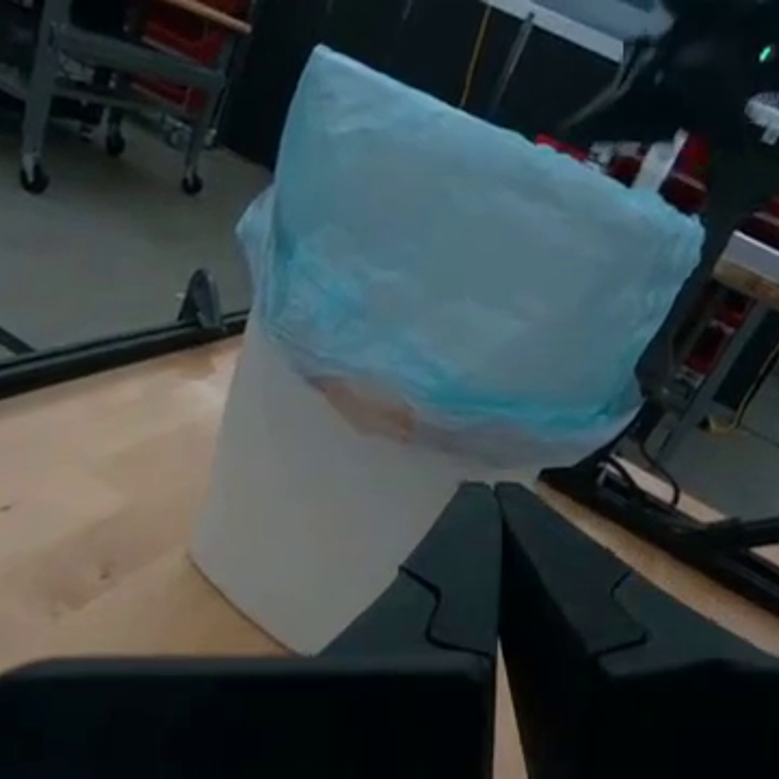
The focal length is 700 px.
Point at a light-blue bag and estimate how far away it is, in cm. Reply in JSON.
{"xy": [468, 271], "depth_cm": 26.8}
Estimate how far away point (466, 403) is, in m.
0.276
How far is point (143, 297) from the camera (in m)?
2.614
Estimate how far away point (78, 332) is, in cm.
220.8
